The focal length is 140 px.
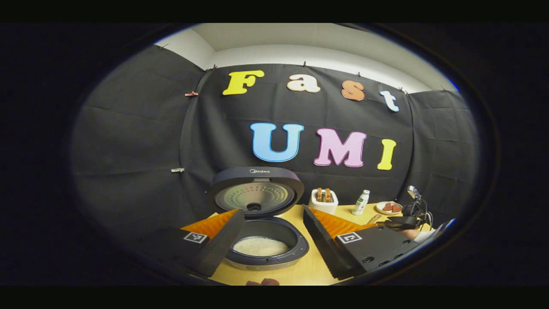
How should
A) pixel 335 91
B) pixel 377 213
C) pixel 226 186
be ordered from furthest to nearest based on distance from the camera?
pixel 335 91 → pixel 377 213 → pixel 226 186

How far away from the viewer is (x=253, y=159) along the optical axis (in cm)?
87.7

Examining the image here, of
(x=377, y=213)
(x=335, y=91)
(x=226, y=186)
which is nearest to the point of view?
(x=226, y=186)

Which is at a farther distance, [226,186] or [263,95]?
[263,95]

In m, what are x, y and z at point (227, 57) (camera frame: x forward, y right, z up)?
(0.885, -0.443, 1.029)

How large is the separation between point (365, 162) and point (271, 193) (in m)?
0.790

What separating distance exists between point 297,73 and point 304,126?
0.454 metres

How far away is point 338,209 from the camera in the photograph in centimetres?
74.7

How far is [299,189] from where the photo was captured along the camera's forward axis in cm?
32.2

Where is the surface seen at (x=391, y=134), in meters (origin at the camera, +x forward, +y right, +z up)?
(0.756, 0.893, 0.185)

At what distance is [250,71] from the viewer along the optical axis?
32.03 inches

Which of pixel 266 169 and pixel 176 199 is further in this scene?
pixel 176 199

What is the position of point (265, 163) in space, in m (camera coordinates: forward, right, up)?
(0.875, -0.064, -0.055)

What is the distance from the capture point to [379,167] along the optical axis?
791 mm

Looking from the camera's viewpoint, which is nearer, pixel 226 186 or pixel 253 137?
pixel 226 186

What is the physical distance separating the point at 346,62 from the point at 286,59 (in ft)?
1.765

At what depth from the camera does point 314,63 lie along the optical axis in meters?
0.823

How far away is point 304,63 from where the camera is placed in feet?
2.650

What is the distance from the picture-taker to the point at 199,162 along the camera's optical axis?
2.932ft

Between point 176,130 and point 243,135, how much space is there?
51.8 centimetres

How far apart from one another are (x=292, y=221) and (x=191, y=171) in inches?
32.16

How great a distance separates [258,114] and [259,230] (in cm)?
74.3

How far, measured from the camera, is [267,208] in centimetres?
39.2
